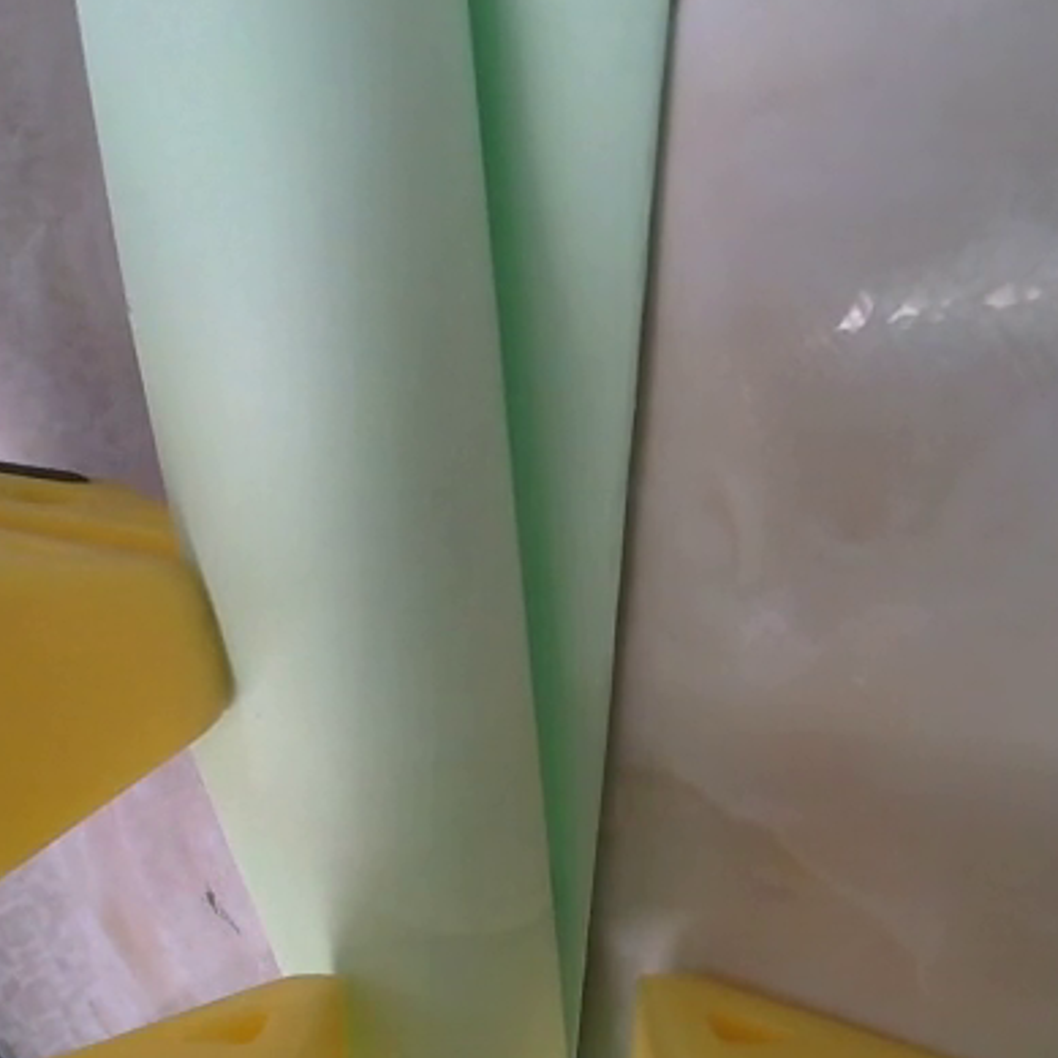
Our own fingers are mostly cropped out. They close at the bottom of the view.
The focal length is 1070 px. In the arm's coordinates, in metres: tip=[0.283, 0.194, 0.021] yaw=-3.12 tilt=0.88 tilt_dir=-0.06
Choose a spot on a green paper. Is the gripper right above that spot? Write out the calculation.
Green paper: pixel (567, 25)
Spot straight below the gripper: (507, 1015)
Error right in the image ≈ 0.001 m
Error up in the image ≈ 0.077 m
Image right, in the arm's axes = (cos(yaw), sin(yaw)) = (cos(-3.12), sin(-3.12)) = (-1.000, -0.022)
Image up, in the arm's axes = (-sin(yaw), cos(yaw)) = (0.022, -1.000)
Move = error right × image right + error up × image up = 0.001 × (-1.000, -0.022) + 0.077 × (0.022, -1.000) = (0.001, -0.077) m
New position = tip + move = (0.283, 0.194) + (0.001, -0.077) = (0.284, 0.117) m
Length of the move = √(0.001² + (-0.077)²) = 0.077 m
Lined up (within 0.02 m)? 0.077 ≥ 0.02, so no
